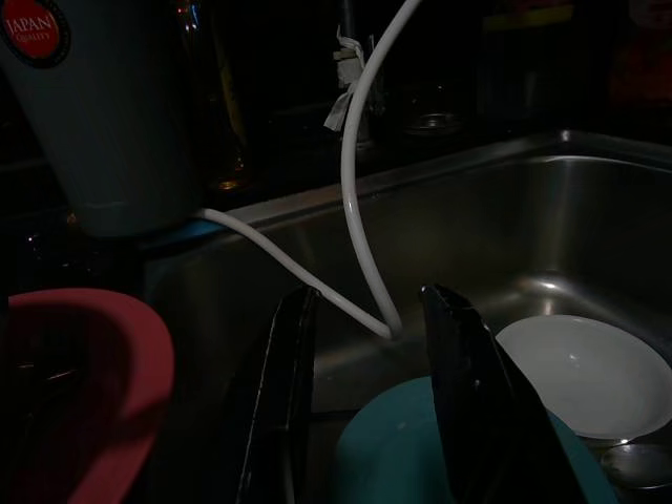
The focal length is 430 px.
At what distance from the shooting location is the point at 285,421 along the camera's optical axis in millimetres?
65

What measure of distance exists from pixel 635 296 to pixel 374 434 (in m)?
0.327

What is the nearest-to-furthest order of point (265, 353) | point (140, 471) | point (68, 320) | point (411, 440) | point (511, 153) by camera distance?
1. point (265, 353)
2. point (140, 471)
3. point (68, 320)
4. point (411, 440)
5. point (511, 153)

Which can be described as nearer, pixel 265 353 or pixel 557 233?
pixel 265 353

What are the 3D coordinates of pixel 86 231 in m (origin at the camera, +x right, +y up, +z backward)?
(-0.213, 0.015, -0.355)

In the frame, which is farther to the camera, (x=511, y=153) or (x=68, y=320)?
(x=511, y=153)

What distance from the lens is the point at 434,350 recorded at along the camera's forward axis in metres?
0.095

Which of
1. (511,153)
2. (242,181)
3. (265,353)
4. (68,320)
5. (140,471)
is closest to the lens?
(265,353)

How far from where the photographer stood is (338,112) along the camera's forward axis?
0.453 metres

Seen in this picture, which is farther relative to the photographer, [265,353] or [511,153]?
[511,153]

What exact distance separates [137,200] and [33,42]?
0.119m

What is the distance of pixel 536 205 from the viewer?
51.5 cm

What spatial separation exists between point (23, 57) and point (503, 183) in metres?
0.454

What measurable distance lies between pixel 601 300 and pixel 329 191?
1.122ft

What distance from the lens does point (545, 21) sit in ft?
1.581

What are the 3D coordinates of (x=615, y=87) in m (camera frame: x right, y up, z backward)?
(0.327, 0.193, -0.513)

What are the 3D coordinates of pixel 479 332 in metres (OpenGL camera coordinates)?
(0.026, -0.016, -0.080)

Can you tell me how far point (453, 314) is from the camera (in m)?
0.085

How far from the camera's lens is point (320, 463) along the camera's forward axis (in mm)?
385

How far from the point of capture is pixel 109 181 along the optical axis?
32.7 cm

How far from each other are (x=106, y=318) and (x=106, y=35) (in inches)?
7.72

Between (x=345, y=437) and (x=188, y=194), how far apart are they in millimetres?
255

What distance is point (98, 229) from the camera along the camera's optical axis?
34.7 centimetres
